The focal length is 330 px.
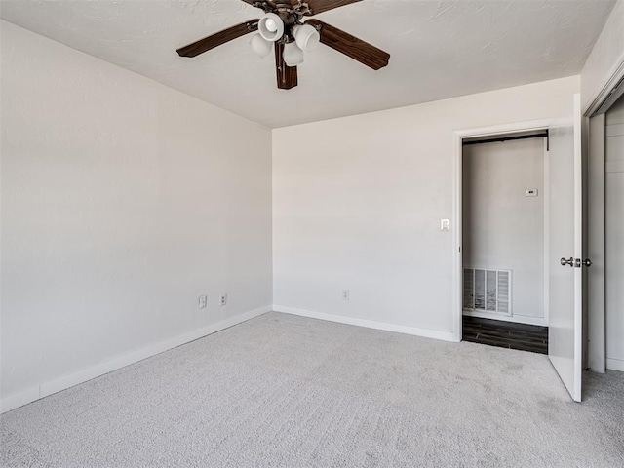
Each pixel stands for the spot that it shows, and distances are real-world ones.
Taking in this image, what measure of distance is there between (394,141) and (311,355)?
2.25 m

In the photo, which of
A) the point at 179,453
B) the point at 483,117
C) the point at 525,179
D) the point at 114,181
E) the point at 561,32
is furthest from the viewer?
the point at 525,179

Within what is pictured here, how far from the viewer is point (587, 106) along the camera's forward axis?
2.41m

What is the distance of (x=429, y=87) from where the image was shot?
9.46ft

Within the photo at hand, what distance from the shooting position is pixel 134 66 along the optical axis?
2.54m

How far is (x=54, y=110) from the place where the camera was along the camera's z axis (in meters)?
2.20

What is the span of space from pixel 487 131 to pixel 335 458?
287cm

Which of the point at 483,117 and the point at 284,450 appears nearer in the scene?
the point at 284,450

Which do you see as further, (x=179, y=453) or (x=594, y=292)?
(x=594, y=292)

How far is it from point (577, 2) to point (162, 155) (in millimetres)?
2989

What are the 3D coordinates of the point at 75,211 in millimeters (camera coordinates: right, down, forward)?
(-1639, -159, 2311)

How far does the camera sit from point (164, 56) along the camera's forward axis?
236 centimetres

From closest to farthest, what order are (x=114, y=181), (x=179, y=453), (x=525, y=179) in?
(x=179, y=453)
(x=114, y=181)
(x=525, y=179)

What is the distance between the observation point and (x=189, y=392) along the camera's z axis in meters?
2.21

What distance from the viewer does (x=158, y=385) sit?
90.8 inches

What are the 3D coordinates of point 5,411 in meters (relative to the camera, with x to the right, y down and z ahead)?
(-1.82, 1.06, 1.98)

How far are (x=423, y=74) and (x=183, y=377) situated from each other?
9.65 ft

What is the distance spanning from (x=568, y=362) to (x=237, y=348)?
8.17 feet

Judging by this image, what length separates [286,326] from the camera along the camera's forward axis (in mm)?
3613

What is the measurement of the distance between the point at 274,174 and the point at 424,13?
105 inches

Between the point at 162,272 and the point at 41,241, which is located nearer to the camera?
the point at 41,241

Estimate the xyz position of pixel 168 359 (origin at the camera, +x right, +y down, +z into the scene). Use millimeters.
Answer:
(-1186, 1033, 2748)

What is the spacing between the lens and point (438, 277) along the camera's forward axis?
3.27 m
